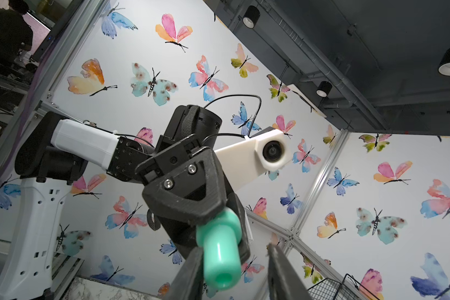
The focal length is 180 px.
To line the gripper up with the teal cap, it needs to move seven millimetres to the left.
